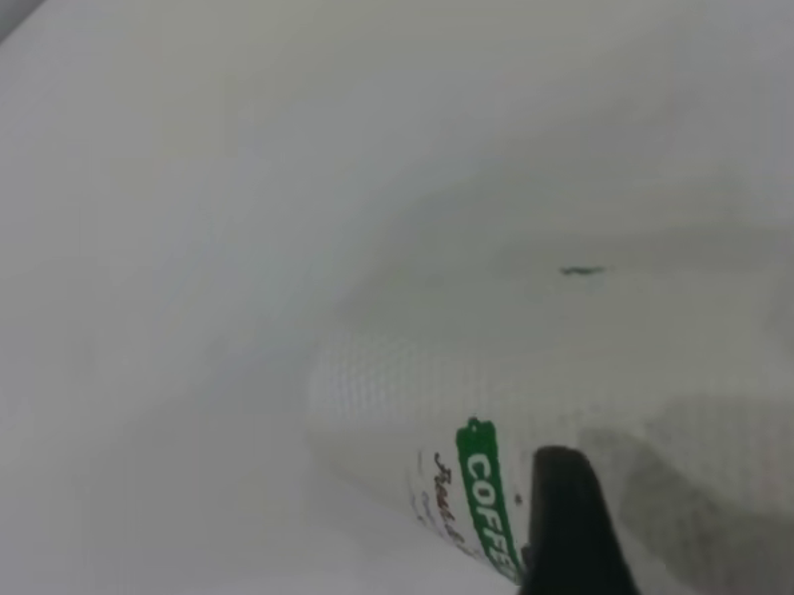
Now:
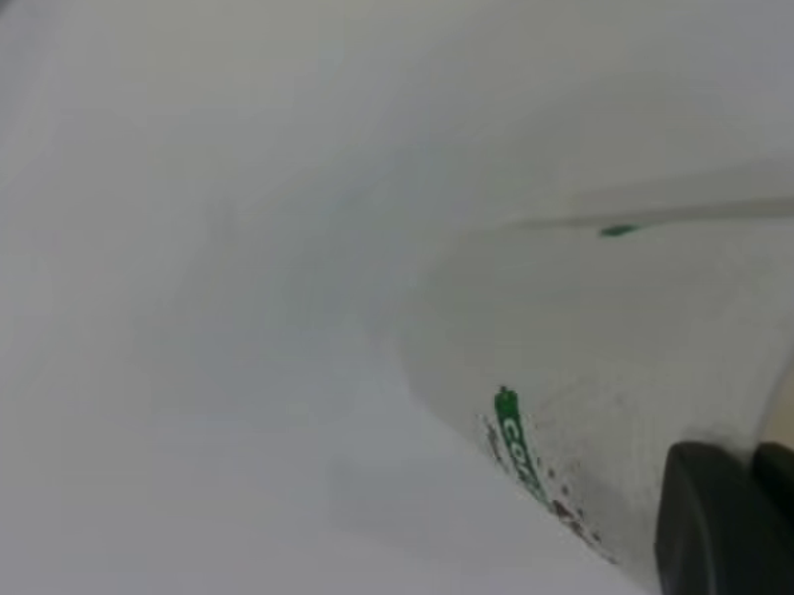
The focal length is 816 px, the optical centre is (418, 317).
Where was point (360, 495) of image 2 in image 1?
out of view
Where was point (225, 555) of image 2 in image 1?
out of view
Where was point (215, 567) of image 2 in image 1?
out of view
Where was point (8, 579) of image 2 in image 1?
out of view
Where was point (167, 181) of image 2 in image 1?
[25, 316]
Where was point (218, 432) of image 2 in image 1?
[46, 582]
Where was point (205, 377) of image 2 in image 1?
[39, 522]
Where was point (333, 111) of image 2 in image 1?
[186, 259]
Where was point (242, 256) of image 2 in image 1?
[88, 395]
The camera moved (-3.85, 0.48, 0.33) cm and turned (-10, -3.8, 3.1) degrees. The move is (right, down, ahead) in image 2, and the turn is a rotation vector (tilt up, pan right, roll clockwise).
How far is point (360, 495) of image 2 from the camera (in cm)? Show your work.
Match in image 1: out of view, so can't triangulate
Depth ≈ 33.1 cm
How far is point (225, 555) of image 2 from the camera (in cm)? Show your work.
Match in image 1: out of view, so can't triangulate
Depth ≈ 38.5 cm
